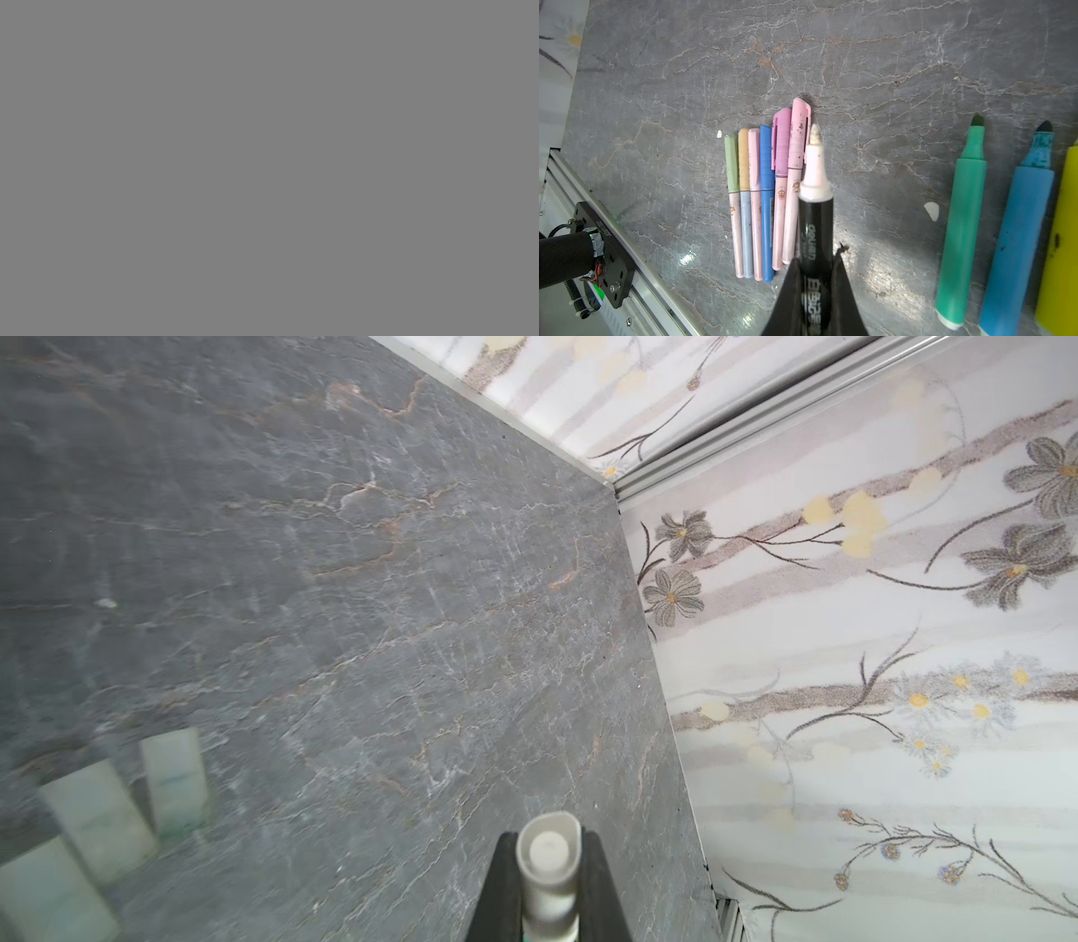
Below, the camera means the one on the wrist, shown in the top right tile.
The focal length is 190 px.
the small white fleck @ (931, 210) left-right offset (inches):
3.2 right
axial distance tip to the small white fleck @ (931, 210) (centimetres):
4.2
